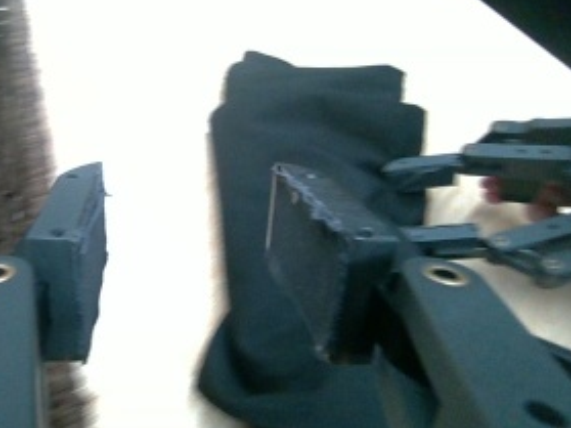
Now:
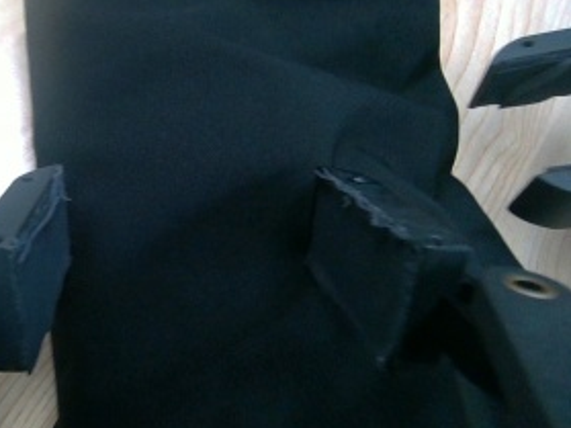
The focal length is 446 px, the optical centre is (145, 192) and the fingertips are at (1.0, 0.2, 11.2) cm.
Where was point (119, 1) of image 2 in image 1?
[259, 123]
